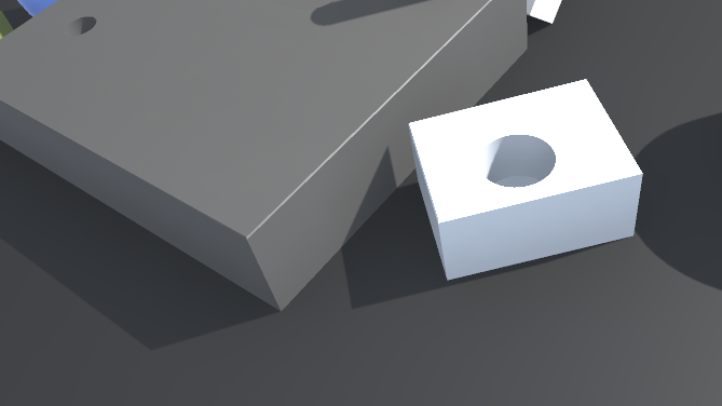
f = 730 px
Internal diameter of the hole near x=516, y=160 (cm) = 3
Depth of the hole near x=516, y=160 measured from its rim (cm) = 2
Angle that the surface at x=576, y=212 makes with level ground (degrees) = 90
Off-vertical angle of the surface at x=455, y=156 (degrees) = 90
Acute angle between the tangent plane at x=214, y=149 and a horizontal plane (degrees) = 0
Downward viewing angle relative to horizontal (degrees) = 45
